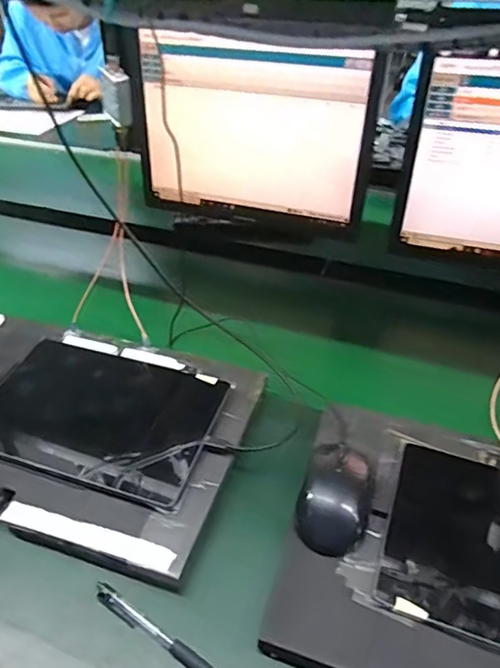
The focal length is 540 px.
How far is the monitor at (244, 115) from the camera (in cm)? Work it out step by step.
Edge pixels: (144, 113), (377, 113)
Actual span ≈ 34.5 cm
Span in the image = 377 - 144 = 233 px
Depth = focal length * actual span / span in the image = 540 * 34.5 / 233 = 80.0 cm
